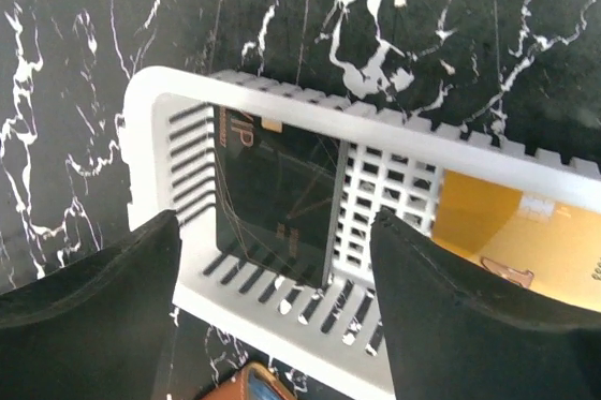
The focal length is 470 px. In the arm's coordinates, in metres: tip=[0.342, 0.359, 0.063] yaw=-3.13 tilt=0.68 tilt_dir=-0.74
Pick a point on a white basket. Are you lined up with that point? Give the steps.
White basket: pixel (314, 328)
Where the gripper would land if lowered straight down: (318, 177)
Error right in the picture ≈ 0.007 m
Error up in the picture ≈ -0.060 m
Picture right, in the arm's axes = (cos(yaw), sin(yaw)) = (cos(-3.13), sin(-3.13)) = (-1.000, -0.012)
Picture up, in the arm's axes = (-sin(yaw), cos(yaw)) = (0.012, -1.000)
Move = error right × picture right + error up × picture up = 0.007 × (-1.000, -0.012) + (-0.060) × (0.012, -1.000) = (-0.008, 0.060) m
New position = tip + move = (0.342, 0.359) + (-0.008, 0.060) = (0.334, 0.419) m
Distance to move = √((-0.008)² + 0.060²) = 0.061 m
Lined up (within 0.02 m)? 0.061 ≥ 0.02, so no
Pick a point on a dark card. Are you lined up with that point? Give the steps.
Dark card: pixel (280, 176)
Where the gripper would land if lowered straight down: (318, 177)
Error right in the picture ≈ -0.016 m
Error up in the picture ≈ -0.004 m
Picture right, in the arm's axes = (cos(yaw), sin(yaw)) = (cos(-3.13), sin(-3.13)) = (-1.000, -0.012)
Picture up, in the arm's axes = (-sin(yaw), cos(yaw)) = (0.012, -1.000)
Move = error right × picture right + error up × picture up = -0.016 × (-1.000, -0.012) + (-0.004) × (0.012, -1.000) = (0.016, 0.004) m
New position = tip + move = (0.342, 0.359) + (0.016, 0.004) = (0.358, 0.363) m
Distance to move = √(0.016² + 0.004²) = 0.016 m
Lined up (within 0.02 m)? 0.016 < 0.02, so yes
